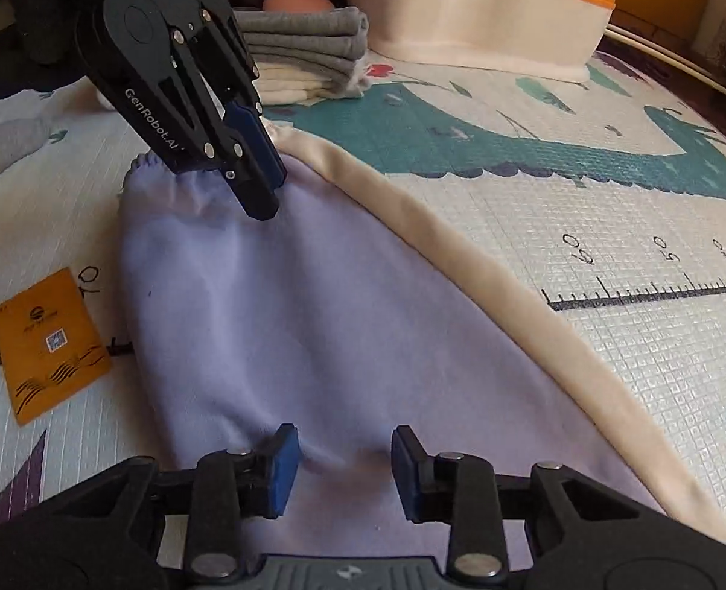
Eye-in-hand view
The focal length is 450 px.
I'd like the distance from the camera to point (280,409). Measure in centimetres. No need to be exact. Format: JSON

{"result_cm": 17}

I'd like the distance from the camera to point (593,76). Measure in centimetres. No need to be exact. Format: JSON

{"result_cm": 61}

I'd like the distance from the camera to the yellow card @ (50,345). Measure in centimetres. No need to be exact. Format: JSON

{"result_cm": 18}

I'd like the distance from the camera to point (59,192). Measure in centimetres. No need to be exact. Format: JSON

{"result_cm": 27}

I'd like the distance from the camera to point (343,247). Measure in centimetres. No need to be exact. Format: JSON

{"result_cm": 22}

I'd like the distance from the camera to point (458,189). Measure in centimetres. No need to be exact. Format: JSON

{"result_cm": 30}

